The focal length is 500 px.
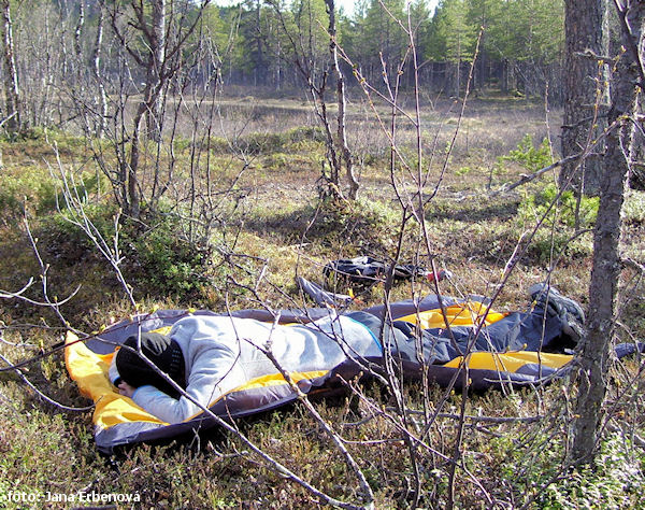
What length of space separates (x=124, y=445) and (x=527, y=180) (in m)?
2.64

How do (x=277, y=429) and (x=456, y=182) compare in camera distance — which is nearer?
(x=277, y=429)

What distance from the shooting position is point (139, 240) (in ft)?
17.8

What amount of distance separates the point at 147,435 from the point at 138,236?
317 centimetres

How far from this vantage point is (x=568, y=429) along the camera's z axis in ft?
7.46

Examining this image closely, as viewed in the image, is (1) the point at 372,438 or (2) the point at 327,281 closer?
(1) the point at 372,438

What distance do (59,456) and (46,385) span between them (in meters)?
1.06

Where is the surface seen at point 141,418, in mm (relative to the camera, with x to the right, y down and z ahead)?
(-1147, 1032, 3148)

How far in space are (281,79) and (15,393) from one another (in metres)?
54.3

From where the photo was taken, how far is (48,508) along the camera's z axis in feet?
8.25

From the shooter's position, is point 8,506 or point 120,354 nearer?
point 8,506

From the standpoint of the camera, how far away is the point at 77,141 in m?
13.1

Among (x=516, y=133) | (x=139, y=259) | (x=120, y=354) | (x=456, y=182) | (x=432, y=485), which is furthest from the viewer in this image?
(x=516, y=133)

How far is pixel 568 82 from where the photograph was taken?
7.51 meters

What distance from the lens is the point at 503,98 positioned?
42.2 m

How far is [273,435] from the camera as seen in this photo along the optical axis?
3137 mm

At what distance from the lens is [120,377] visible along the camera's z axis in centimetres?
354

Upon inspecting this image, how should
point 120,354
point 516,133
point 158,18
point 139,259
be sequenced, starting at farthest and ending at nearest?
point 516,133, point 158,18, point 139,259, point 120,354

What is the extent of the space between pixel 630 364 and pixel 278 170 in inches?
437

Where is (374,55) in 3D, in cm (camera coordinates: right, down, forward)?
(459, -1754, 4372)

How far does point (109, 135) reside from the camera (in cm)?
567

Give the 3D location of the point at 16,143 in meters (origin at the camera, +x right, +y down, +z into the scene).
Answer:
(-8.25, -3.00, 13.41)

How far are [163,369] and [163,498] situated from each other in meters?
1.02
